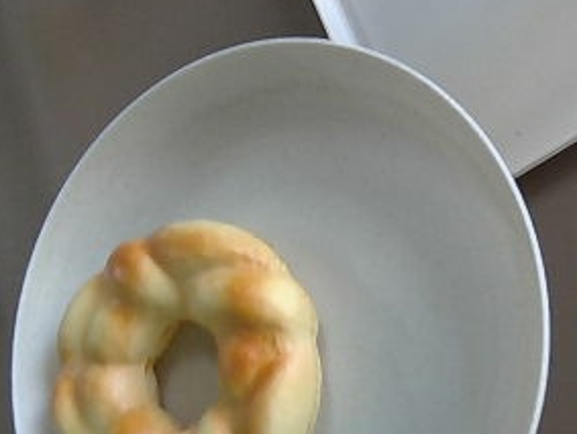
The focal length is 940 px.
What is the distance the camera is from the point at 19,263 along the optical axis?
0.596 meters

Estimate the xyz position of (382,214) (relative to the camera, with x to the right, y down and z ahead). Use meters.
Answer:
(0.030, -0.001, 0.306)

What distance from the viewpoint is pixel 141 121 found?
1.121 feet

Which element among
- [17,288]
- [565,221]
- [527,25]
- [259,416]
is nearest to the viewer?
[259,416]

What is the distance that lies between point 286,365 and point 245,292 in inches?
1.08

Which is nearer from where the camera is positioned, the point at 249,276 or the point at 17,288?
the point at 249,276

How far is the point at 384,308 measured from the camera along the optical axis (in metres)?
0.302

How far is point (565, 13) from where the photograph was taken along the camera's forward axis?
428 mm

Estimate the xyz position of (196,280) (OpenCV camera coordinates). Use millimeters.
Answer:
(-30, 21, 319)

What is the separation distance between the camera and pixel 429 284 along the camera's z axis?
0.294 m

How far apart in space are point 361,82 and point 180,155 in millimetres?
76

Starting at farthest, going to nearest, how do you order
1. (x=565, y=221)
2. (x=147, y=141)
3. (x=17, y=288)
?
(x=17, y=288), (x=565, y=221), (x=147, y=141)

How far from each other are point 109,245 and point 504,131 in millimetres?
189

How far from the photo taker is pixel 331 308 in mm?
313

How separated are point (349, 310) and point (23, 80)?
0.382m

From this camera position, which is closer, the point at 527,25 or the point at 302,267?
the point at 302,267

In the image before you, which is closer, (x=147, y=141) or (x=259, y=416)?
(x=259, y=416)

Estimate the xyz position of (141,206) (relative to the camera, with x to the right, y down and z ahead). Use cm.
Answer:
(-5.2, -0.3, 35.0)

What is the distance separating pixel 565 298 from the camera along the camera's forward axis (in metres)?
0.402

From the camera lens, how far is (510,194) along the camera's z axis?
0.884 ft

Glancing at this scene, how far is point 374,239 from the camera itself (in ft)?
1.009

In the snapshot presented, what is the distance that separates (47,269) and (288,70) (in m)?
0.118

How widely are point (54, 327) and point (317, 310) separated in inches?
4.05
